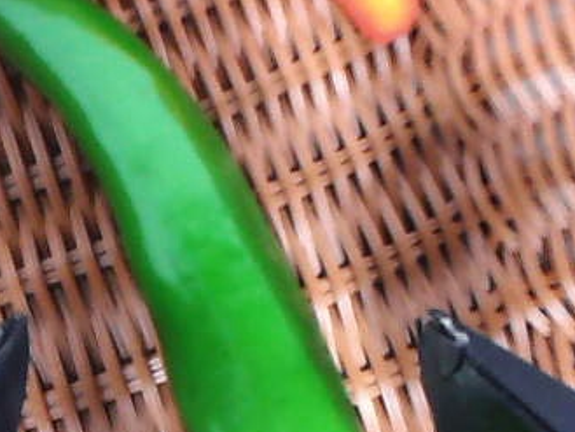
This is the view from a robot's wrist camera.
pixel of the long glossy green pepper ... (x=200, y=266)
